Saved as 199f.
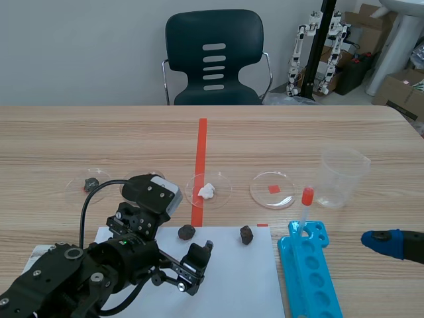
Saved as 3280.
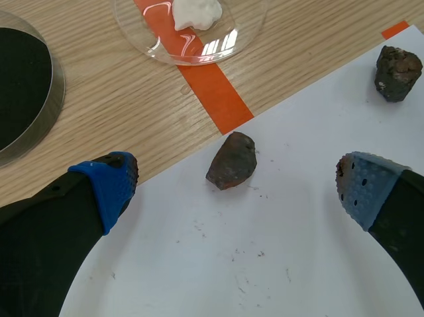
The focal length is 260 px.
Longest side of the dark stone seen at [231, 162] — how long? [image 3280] 0.027 meters
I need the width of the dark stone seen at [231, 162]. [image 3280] 0.019 meters
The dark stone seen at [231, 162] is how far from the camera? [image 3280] 0.111 meters
